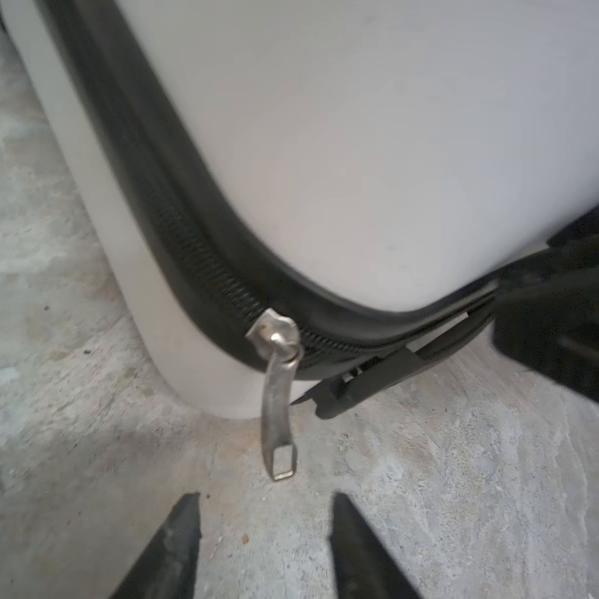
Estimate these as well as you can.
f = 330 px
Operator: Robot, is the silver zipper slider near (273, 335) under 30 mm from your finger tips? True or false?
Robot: False.
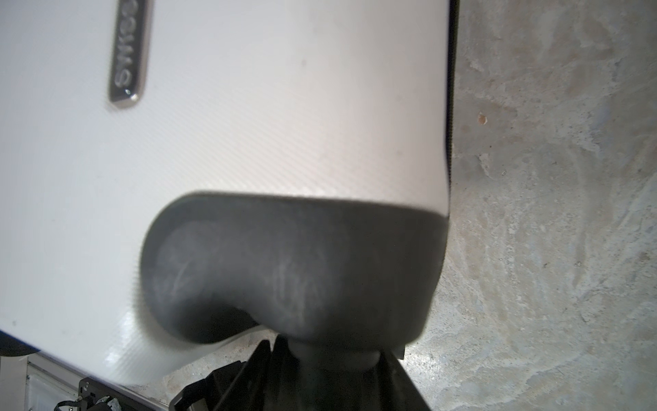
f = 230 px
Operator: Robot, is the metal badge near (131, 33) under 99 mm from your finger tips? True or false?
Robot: False.
